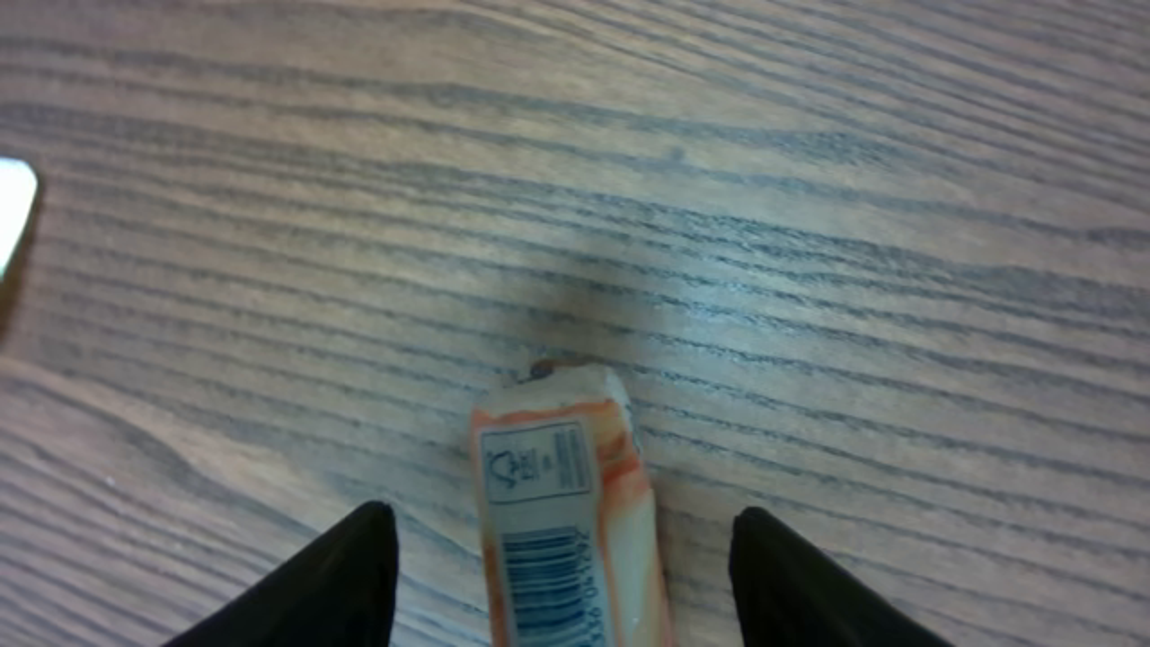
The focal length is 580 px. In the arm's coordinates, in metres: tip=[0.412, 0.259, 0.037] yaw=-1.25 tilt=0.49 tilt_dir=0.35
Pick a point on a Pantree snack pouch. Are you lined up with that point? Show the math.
Pantree snack pouch: at (565, 495)
Going straight down, the gripper lands at: (568, 535)
Gap right in the picture ≈ 0.000 m
Gap up in the picture ≈ 0.009 m
Picture right, in the arm's axes = (cos(yaw), sin(yaw)) = (cos(-1.25), sin(-1.25)) = (0.315, -0.949)
Picture up, in the arm's axes = (-sin(yaw), cos(yaw)) = (0.949, 0.315)
Move = gap right * picture right + gap up * picture up = 0.000 * (0.315, -0.949) + 0.009 * (0.949, 0.315) = (0.009, 0.003) m
Goal = tip + move = (0.412, 0.259) + (0.009, 0.003) = (0.421, 0.262) m
Distance to move = sqrt(0.009^2 + 0.003^2) = 0.009 m
Lined up (within 0.02 m)? 0.009 < 0.02, so yes
